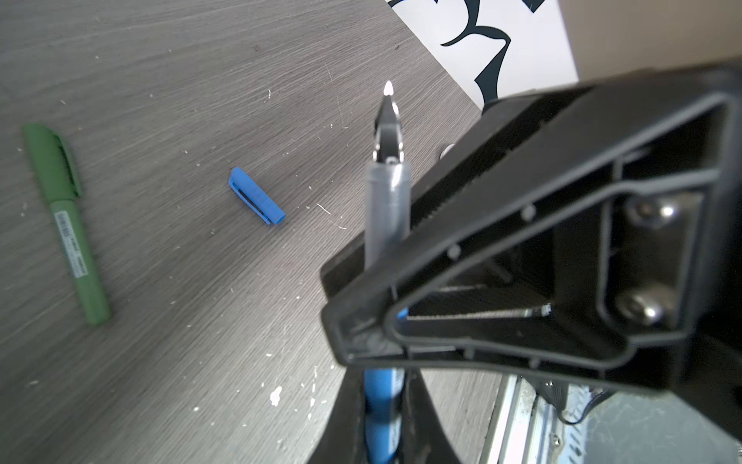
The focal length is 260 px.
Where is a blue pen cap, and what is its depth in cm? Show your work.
Pixel: (251, 194)
Endpoints: (231, 173), (279, 222)
Size in pixels = √((279 − 231)² + (222 − 173)²) = 69 px
Actual size ≈ 5.8 cm
Depth = focal length × actual size / size in pixels = 260 × 5.8 / 69 = 21.9 cm
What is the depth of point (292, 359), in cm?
20.7
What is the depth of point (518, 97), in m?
0.08
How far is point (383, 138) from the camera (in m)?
0.06
